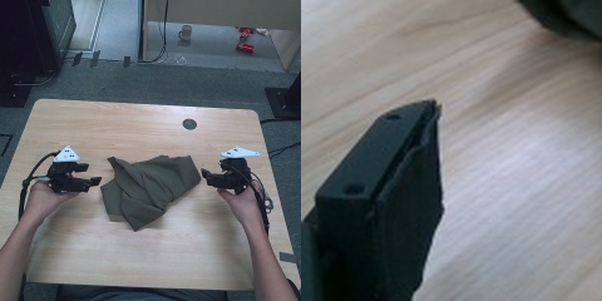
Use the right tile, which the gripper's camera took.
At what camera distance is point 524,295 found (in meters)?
0.140

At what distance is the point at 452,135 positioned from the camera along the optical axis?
162mm

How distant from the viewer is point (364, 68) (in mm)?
174

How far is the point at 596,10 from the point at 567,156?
1.82 inches

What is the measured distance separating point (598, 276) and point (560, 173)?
0.032m

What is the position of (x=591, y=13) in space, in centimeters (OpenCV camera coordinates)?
(4.3, -4.3, 15.4)

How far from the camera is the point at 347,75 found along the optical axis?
17.2 centimetres

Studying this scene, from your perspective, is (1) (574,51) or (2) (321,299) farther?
(1) (574,51)

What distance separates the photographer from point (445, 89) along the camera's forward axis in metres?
0.169

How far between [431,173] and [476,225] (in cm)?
5.6

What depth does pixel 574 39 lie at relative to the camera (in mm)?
177

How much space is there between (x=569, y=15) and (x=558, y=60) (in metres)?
0.022

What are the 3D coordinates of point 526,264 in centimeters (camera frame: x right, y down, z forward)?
(2.1, 3.1, 14.4)

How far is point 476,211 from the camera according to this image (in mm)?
151

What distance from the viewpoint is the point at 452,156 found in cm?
15.9

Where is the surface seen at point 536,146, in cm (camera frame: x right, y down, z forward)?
(2.7, -0.1, 15.9)

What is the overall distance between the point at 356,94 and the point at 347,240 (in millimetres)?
100

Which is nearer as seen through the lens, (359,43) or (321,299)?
(321,299)

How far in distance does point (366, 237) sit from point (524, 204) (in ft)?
0.274

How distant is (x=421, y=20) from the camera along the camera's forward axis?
0.182 meters
